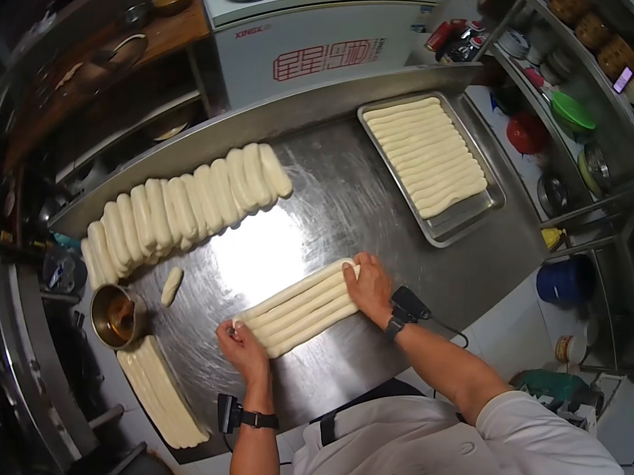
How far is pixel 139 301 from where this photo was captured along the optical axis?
48.8 cm

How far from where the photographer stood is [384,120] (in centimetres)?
63.6

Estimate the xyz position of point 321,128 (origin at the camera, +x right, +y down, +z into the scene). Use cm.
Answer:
(0.6, -26.3, 63.4)

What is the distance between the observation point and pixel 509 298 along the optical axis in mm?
1491

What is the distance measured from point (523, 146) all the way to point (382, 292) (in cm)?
177.3

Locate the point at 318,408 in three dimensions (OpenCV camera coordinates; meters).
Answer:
(-0.007, 0.365, 0.514)

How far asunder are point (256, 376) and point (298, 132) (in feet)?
1.711

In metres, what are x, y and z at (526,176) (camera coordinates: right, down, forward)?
(1.366, -0.418, 1.417)

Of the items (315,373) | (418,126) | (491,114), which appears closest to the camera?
(315,373)

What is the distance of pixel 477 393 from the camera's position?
28.9cm

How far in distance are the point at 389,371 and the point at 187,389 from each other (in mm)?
444

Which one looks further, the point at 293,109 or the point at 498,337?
the point at 498,337

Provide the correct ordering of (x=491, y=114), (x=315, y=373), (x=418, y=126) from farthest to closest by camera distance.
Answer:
(x=491, y=114) → (x=418, y=126) → (x=315, y=373)

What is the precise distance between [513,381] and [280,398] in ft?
4.749

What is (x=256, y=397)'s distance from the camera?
0.384 metres

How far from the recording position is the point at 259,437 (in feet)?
1.114

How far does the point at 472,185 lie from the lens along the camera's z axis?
632 mm

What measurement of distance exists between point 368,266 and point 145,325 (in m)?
0.489

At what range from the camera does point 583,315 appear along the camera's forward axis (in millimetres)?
1228

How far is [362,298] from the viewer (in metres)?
0.489

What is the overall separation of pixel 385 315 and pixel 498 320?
5.266 ft

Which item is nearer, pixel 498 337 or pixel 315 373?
pixel 315 373
